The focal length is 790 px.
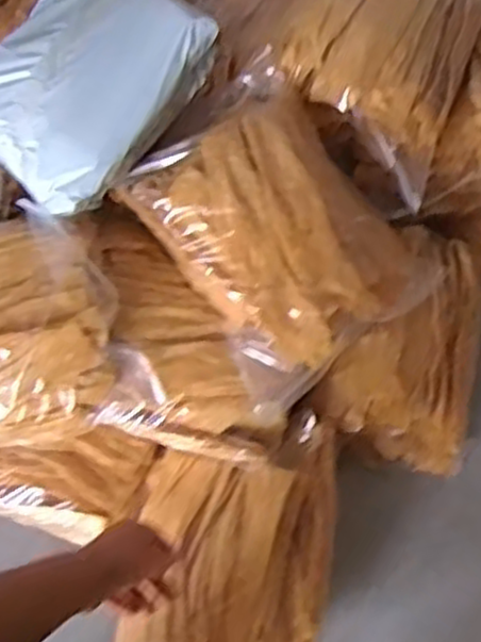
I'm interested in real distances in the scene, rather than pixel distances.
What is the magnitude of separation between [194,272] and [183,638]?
0.512 meters

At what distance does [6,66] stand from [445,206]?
0.762 meters

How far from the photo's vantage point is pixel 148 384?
119.8cm

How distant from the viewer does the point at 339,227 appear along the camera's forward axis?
3.809 feet

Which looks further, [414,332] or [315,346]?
[414,332]

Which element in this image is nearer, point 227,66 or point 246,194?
point 246,194

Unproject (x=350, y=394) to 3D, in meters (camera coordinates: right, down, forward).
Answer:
(0.174, 0.114, 1.251)

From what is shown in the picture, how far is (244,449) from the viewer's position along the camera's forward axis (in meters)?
1.223

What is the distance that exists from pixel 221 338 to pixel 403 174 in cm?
37.9

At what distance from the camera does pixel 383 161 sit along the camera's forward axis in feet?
4.039

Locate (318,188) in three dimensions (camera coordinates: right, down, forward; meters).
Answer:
(0.117, -0.197, 1.160)

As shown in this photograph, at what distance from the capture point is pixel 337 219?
3.823ft

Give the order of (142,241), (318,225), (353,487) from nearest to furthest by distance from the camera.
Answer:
1. (318,225)
2. (142,241)
3. (353,487)

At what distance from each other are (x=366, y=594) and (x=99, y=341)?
0.597m

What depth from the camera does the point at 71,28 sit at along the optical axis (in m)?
1.191

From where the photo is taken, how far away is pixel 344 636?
4.239ft

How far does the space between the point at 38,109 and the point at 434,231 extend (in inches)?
26.43

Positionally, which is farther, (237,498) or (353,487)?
(353,487)

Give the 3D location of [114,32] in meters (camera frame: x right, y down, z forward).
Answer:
(-0.190, -0.434, 1.167)

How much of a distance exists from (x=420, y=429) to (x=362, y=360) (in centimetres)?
15.7

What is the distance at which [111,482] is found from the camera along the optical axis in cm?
130.3

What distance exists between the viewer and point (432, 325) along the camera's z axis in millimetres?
1289

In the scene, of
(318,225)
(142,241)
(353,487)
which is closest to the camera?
(318,225)
